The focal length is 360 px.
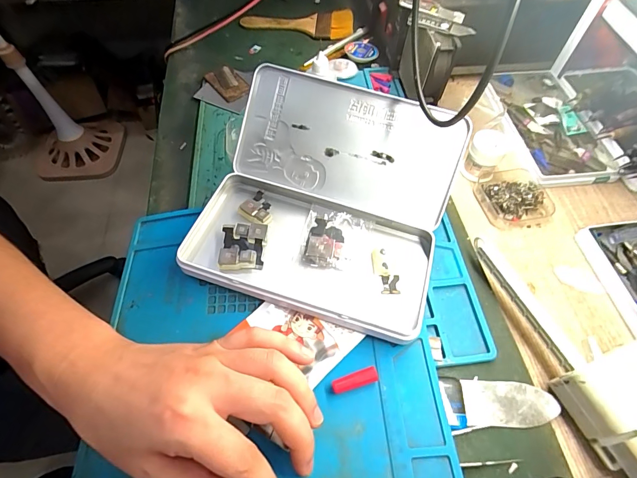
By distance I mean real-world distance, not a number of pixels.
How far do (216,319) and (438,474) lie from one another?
185mm

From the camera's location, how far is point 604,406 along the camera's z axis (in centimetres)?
22.4

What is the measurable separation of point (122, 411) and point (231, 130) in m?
0.30

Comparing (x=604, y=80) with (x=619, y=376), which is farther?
(x=604, y=80)

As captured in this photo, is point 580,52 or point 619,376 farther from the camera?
point 580,52

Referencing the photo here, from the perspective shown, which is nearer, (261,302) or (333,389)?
(333,389)

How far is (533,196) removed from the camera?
1.132 feet

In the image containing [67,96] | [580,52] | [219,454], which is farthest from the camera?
[67,96]

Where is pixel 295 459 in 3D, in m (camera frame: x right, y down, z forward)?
(-0.014, 0.132, 0.214)

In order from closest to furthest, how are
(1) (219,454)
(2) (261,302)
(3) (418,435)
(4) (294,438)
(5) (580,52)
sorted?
(1) (219,454) → (4) (294,438) → (3) (418,435) → (2) (261,302) → (5) (580,52)

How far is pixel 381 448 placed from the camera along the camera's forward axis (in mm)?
233

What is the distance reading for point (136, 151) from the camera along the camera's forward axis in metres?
1.44

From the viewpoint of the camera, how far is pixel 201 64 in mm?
471

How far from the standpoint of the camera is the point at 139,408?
0.641ft

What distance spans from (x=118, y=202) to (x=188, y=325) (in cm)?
124.2

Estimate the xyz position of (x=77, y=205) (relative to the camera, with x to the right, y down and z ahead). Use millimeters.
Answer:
(-880, -123, 1304)

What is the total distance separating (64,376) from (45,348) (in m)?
0.02

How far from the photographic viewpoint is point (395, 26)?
0.43 m

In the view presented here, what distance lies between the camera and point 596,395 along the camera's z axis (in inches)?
8.93

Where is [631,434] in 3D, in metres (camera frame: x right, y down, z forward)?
(0.186, 0.116, 0.212)

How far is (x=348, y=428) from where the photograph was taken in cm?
24.1

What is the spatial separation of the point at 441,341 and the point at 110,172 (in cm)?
143.8

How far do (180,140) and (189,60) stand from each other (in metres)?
0.14
